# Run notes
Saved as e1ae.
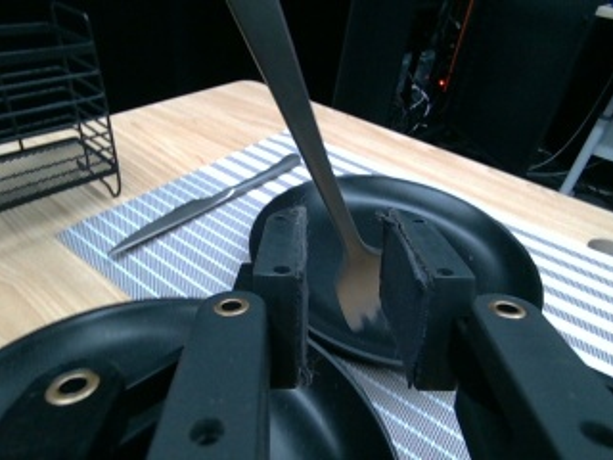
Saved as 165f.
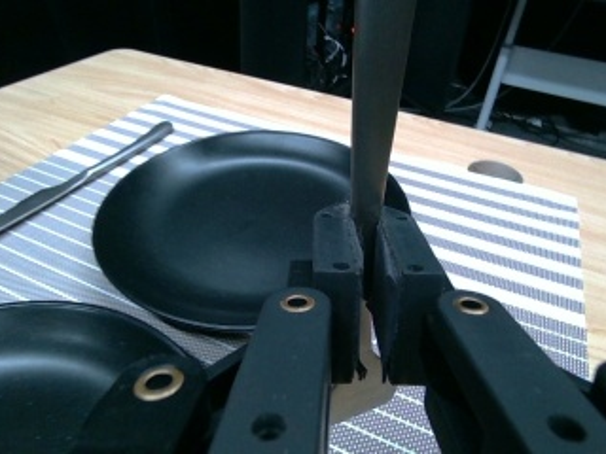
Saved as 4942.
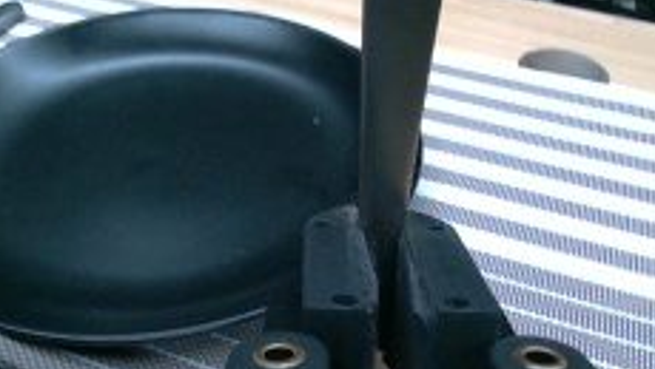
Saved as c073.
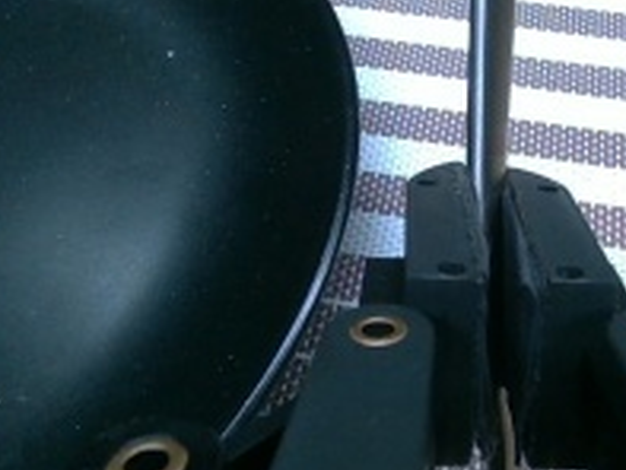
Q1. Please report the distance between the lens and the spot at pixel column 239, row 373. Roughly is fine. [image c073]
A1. 12 centimeters

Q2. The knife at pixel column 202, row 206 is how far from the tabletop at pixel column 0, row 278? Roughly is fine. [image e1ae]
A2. 15 centimeters

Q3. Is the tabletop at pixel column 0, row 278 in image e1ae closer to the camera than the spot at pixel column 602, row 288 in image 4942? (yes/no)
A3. no

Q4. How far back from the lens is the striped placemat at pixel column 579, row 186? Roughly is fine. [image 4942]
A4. 28 centimeters

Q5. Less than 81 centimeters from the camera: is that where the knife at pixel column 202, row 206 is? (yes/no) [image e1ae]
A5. yes

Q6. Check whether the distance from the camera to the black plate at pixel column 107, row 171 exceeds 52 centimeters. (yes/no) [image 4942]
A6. no

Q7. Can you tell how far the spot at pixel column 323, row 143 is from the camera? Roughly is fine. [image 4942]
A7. 28 centimeters

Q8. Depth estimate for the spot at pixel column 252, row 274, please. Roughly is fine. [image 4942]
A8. 22 centimeters

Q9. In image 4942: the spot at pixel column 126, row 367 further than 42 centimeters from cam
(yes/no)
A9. no

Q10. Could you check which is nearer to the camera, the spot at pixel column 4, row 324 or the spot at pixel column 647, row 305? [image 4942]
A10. the spot at pixel column 4, row 324

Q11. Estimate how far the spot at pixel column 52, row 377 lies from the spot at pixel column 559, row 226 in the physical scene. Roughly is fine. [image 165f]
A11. 35 centimeters

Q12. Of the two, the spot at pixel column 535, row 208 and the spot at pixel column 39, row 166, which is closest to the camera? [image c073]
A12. the spot at pixel column 535, row 208

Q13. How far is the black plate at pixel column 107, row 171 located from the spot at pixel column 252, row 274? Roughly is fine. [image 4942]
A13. 9 centimeters

